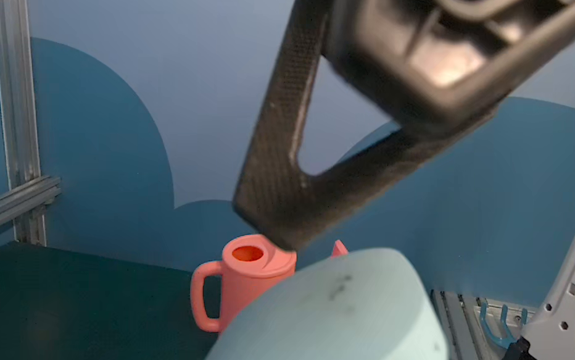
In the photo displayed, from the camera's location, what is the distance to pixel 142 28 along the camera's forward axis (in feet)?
1.980

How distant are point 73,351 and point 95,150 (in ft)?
0.908

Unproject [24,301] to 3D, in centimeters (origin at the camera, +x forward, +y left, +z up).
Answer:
(59.3, 33.8, -14.4)

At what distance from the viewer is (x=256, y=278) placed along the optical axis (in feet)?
1.580

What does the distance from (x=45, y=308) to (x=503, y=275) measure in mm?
652

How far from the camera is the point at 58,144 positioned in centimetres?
68.4

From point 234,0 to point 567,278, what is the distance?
50.0 centimetres

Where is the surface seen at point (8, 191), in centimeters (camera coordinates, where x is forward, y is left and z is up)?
(70.0, 43.2, -1.2)

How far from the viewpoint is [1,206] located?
0.643 meters

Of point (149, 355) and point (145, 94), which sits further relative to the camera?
point (145, 94)

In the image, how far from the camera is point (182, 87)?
24.52 inches

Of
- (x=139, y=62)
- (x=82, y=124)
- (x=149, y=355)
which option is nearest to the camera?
(x=149, y=355)

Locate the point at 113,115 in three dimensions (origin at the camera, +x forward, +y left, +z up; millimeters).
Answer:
(654, 261, 94)

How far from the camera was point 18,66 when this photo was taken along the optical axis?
0.640 meters

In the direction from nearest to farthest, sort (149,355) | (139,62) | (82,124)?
(149,355) < (139,62) < (82,124)

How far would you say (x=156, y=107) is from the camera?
63.9 cm

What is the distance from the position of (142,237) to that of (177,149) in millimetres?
157

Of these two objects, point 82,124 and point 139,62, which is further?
point 82,124

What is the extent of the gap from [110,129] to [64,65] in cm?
10.9

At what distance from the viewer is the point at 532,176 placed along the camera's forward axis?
579 millimetres

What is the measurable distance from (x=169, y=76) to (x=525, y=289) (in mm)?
627

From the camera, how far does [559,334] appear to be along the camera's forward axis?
1.142 feet

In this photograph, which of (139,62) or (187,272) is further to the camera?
(187,272)
